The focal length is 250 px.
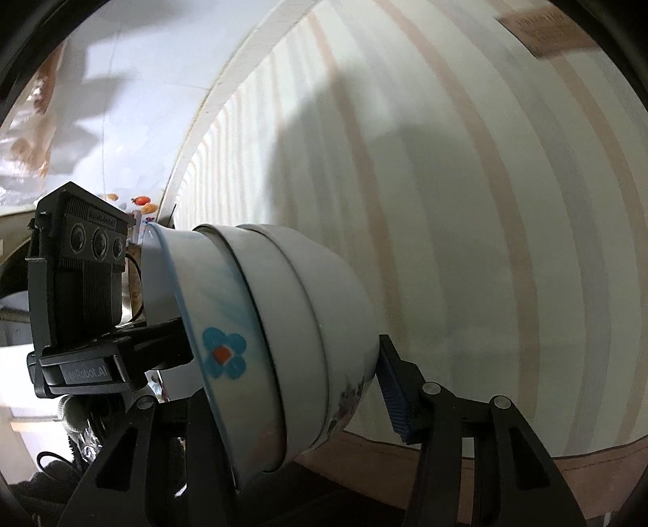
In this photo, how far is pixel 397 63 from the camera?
0.417 feet

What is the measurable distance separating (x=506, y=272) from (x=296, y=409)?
0.387 feet

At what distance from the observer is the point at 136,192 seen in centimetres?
52.5

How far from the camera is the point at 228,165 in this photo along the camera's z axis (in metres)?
0.33

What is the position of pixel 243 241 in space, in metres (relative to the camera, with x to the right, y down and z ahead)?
(-0.030, -0.011, 0.091)

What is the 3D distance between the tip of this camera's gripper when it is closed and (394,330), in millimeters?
55

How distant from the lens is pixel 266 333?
7.6 centimetres

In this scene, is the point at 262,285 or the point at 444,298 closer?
the point at 262,285

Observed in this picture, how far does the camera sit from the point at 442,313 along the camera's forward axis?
132 millimetres

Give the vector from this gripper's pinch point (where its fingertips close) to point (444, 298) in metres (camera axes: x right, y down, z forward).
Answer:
(0.069, -0.021, 0.002)

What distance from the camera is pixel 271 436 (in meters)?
0.07

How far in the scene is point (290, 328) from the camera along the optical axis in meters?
0.08

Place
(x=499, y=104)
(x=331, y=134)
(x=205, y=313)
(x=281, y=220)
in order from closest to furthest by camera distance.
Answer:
(x=205, y=313) < (x=499, y=104) < (x=331, y=134) < (x=281, y=220)

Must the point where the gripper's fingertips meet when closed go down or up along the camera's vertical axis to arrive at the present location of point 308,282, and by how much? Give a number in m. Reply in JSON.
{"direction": "up", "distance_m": 0.032}

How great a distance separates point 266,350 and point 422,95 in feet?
0.55

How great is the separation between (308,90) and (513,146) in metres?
0.19

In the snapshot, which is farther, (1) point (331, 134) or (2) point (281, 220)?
(2) point (281, 220)

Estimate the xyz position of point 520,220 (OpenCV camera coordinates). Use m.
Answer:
(0.100, -0.026, 0.094)

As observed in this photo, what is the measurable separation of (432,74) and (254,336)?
18.0 centimetres

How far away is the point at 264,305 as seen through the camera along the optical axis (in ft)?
0.26

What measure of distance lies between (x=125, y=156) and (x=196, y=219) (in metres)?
0.23

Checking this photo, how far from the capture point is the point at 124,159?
1.210 feet

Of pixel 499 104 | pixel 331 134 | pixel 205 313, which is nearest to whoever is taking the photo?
pixel 205 313

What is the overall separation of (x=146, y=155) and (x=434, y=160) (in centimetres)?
54.9

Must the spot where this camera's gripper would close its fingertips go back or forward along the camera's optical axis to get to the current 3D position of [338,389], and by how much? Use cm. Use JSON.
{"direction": "back", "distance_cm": 3.9}

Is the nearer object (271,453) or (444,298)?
(271,453)

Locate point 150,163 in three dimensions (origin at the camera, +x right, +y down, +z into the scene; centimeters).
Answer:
(-39.4, -24.7, 42.8)
